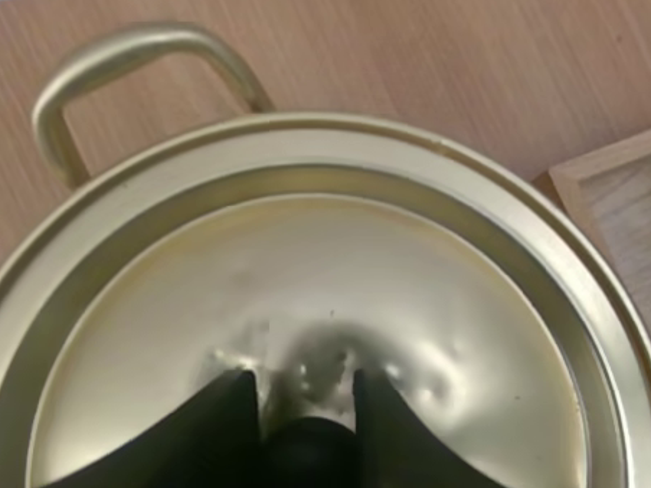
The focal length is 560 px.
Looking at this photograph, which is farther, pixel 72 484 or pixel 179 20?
pixel 179 20

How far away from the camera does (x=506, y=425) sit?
0.130m

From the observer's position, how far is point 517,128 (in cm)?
22.0

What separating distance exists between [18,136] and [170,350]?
0.440ft

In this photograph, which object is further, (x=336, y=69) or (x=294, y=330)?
(x=336, y=69)

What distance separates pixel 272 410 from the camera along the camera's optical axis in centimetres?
13.8

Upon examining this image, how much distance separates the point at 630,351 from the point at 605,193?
0.092 m

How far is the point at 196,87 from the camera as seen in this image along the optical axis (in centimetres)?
22.7

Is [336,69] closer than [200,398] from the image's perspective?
No

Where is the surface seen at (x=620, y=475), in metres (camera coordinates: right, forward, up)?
(0.071, 0.126, -0.056)

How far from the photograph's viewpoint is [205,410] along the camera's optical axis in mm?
105

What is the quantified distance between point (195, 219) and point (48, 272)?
3.6cm

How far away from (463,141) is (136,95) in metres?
0.129

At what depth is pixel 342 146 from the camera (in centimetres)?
13.7

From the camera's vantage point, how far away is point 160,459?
0.084m

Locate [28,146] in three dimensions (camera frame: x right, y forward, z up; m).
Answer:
(-0.113, 0.224, 0.037)

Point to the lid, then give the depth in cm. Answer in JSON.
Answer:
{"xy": [477, 291], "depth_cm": 13.8}

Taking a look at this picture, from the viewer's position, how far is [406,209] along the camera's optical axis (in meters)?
0.142
